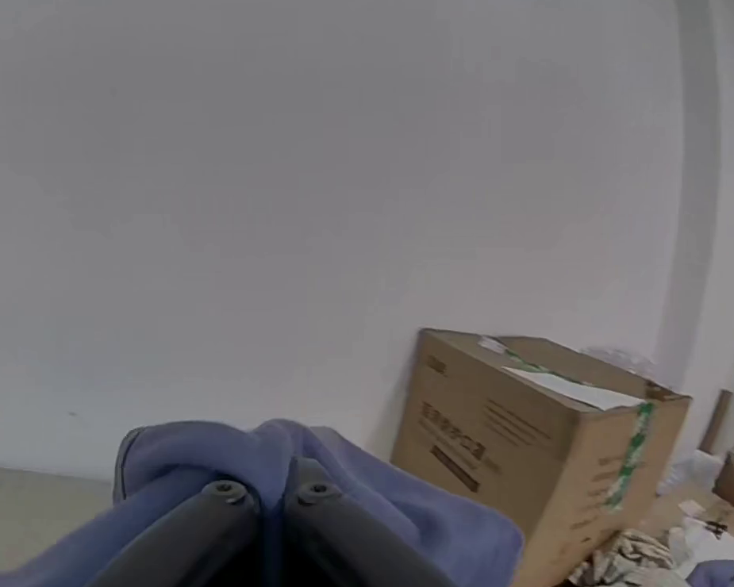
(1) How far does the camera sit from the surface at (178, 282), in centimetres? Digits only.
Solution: 100.3
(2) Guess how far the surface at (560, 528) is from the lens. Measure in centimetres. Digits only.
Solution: 85.0
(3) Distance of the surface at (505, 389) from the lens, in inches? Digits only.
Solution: 38.6
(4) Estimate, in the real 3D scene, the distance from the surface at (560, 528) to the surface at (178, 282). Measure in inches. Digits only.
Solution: 40.9
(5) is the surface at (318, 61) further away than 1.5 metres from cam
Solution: no
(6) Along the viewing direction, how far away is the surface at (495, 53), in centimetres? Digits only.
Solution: 124.3
